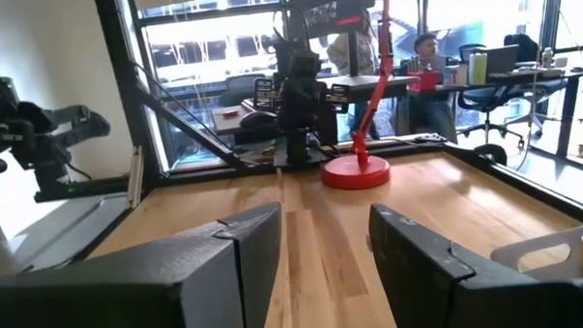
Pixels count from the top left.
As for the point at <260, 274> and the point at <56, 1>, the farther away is the point at <56, 1>.
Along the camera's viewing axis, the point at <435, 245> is 7.2 cm out.
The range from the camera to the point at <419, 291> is 7.1 cm.
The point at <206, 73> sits 343.6 cm from the camera.
